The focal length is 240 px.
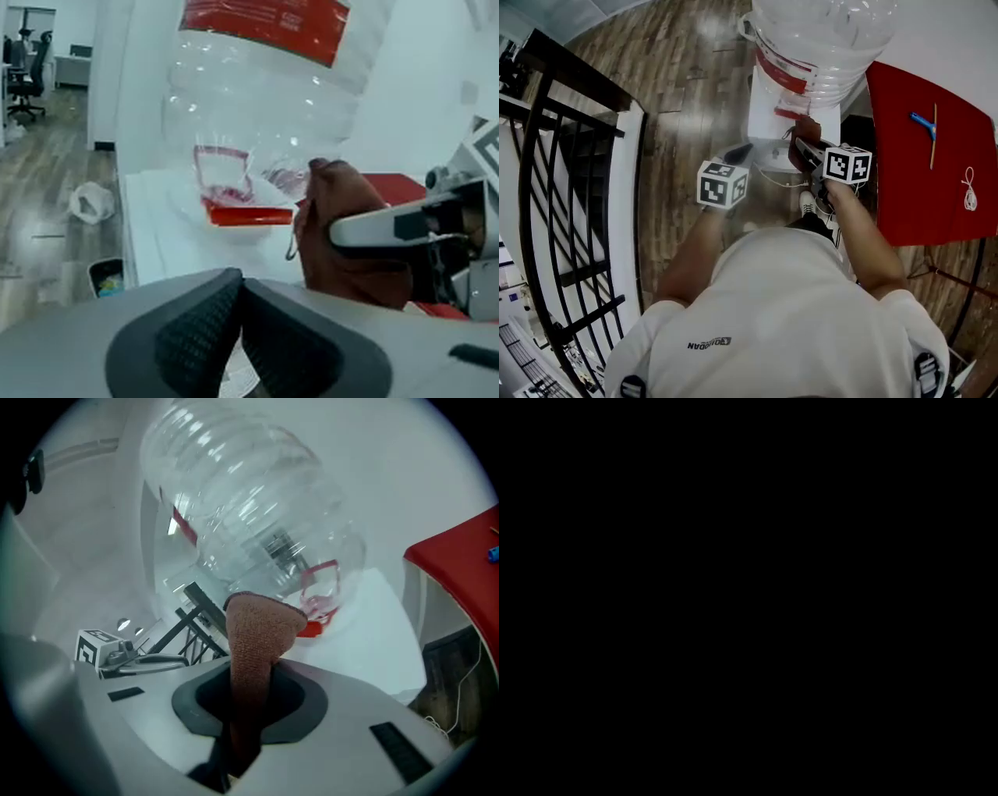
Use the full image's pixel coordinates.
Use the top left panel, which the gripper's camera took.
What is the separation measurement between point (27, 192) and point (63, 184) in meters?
0.272

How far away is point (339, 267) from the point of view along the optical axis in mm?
201

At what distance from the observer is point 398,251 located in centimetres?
18.0

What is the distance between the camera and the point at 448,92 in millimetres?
1255

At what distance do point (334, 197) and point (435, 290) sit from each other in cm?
13.1

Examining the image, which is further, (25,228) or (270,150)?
(25,228)

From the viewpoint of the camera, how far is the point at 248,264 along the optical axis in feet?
0.879

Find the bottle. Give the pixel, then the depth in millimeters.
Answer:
(277, 43), 164 millimeters

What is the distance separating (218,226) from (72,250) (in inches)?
48.16

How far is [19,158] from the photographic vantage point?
154.1 centimetres

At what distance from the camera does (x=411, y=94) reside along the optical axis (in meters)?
1.025

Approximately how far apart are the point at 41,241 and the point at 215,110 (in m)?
1.427

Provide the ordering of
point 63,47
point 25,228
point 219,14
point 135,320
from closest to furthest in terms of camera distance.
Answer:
point 135,320
point 219,14
point 25,228
point 63,47

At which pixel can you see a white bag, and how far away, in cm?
(92,201), 137.2 cm

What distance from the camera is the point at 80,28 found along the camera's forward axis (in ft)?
10.531

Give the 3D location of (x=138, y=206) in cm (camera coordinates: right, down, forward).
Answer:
(-15.0, 1.3, 30.1)

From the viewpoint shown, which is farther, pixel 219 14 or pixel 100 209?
pixel 100 209

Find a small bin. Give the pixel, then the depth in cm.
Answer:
(108,280), 89.5 cm

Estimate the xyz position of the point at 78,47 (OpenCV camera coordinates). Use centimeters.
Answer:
(-334.9, -289.3, 338.1)

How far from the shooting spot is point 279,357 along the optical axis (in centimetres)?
8.7

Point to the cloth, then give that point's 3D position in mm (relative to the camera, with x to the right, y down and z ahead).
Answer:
(335, 203), at (78, 5, 209)
